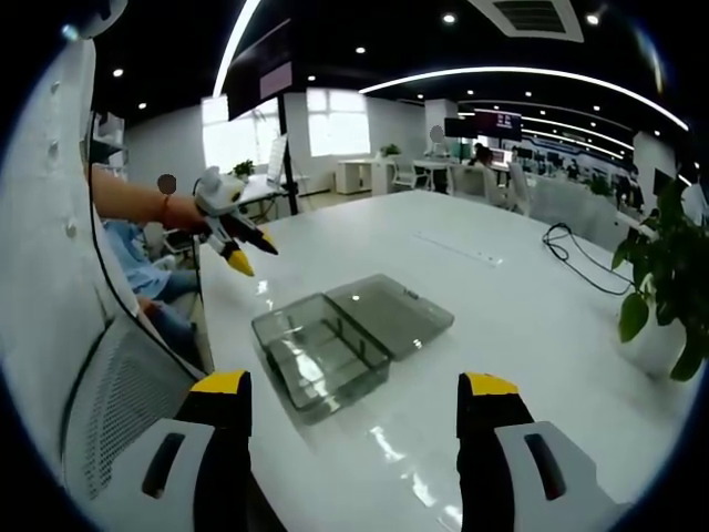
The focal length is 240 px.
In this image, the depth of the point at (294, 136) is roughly 439.9 centimetres.
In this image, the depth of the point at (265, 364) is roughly 28.5 centimetres.
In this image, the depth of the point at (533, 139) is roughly 409.3 centimetres.
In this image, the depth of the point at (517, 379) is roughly 22.3 centimetres.
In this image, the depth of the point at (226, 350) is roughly 30.3 centimetres.
